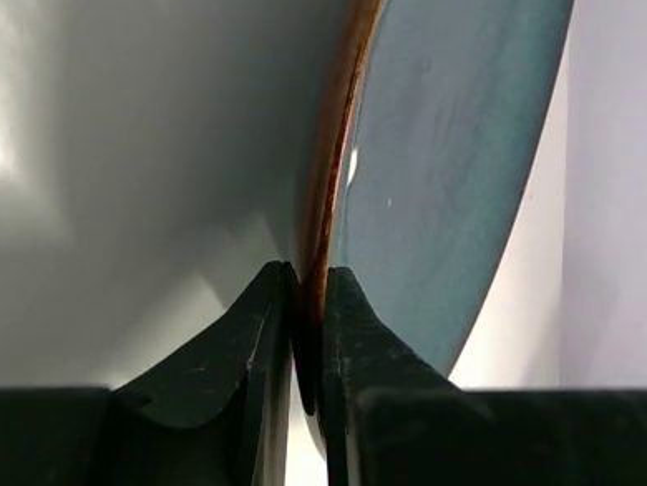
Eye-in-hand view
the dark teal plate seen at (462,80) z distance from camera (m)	0.220
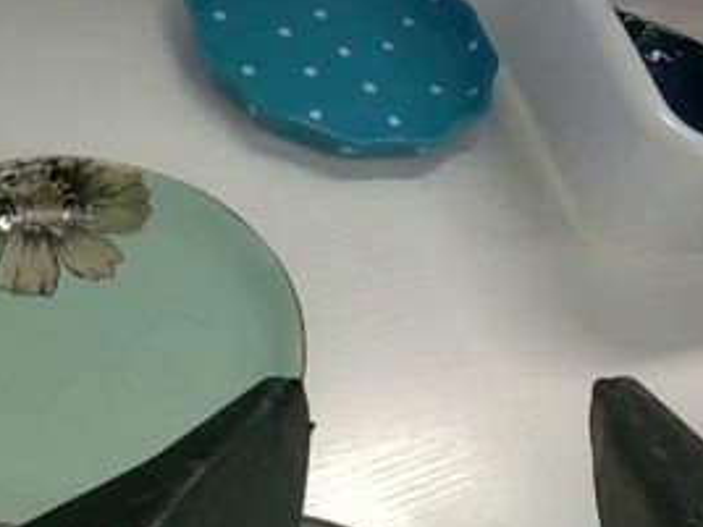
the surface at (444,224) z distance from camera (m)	0.594
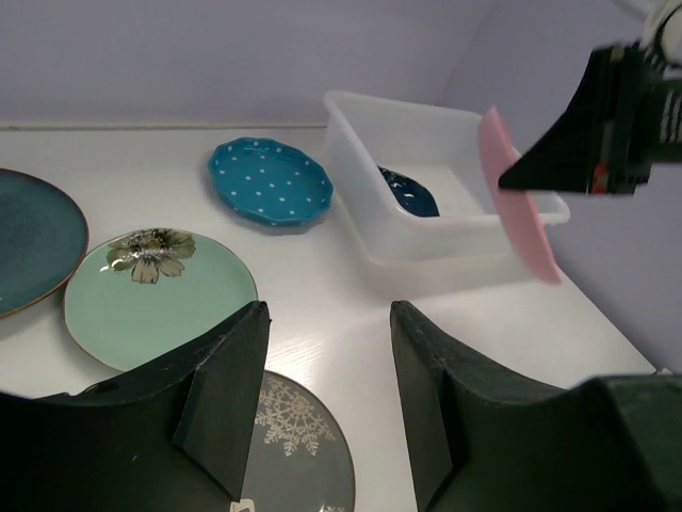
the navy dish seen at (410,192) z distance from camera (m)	0.733
